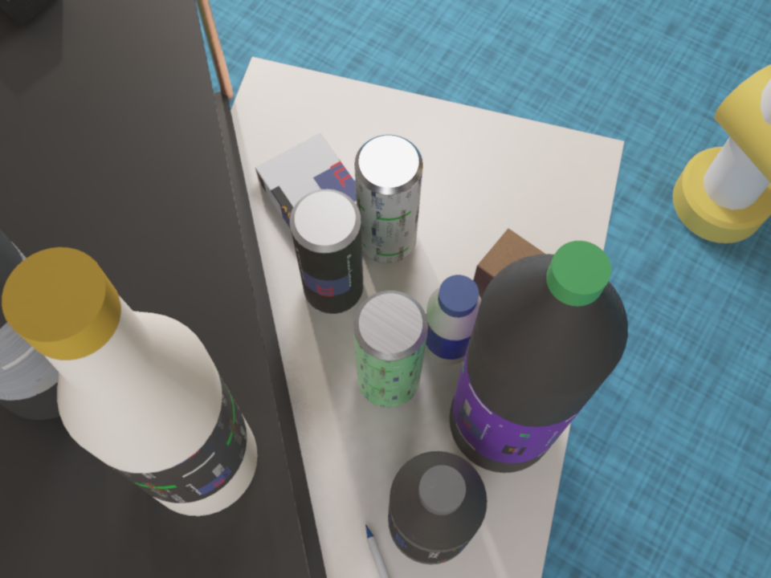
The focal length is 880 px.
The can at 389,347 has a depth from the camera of 615 mm.
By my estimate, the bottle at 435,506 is 563 mm from the camera.
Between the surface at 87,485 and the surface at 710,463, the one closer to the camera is the surface at 87,485.
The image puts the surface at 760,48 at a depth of 881 mm.
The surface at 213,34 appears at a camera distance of 762 mm.
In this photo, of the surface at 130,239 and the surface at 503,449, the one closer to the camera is the surface at 130,239.
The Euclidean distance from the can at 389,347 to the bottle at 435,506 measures 115 mm.
